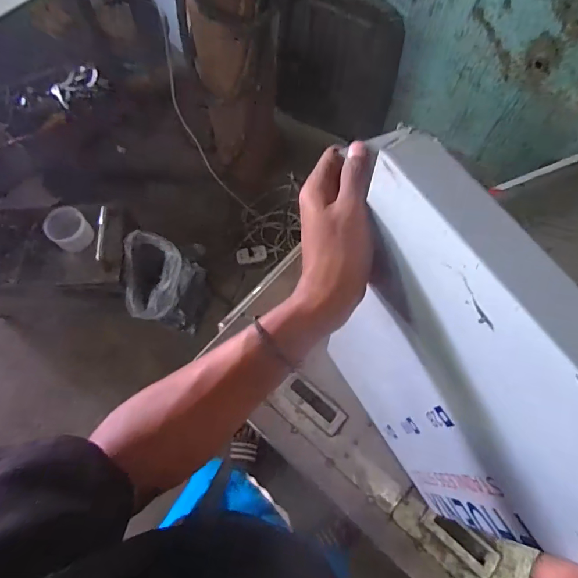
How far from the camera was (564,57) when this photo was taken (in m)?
1.048

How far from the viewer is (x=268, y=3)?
1.043 metres

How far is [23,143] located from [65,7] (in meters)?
0.521

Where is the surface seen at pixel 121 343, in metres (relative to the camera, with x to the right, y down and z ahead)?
(-0.627, 0.204, 1.550)

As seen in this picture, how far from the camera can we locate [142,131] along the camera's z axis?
1801mm

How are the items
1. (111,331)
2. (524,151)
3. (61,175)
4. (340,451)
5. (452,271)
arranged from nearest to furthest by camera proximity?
(452,271)
(340,451)
(524,151)
(111,331)
(61,175)

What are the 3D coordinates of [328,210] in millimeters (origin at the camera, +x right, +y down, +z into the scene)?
(29, -58, 305)

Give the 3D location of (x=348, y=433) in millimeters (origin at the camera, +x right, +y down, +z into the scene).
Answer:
(96, 235, 671)

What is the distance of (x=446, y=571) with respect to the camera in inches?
23.54

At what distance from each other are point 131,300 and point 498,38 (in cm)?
130.7

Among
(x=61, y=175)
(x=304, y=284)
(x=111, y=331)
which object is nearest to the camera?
(x=304, y=284)

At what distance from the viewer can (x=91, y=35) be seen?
1448 millimetres

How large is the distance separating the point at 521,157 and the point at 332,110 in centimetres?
79.5

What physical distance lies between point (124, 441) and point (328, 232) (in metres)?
0.230

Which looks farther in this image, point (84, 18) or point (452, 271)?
point (84, 18)

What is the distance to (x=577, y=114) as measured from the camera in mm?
1103

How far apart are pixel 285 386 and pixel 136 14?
5.437ft

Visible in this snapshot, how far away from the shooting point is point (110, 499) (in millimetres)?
275

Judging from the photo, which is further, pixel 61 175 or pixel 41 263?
pixel 61 175

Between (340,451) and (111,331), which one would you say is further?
(111,331)

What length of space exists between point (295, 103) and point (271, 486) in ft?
4.857

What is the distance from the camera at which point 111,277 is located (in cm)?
128.0

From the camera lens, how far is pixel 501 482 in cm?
34.9
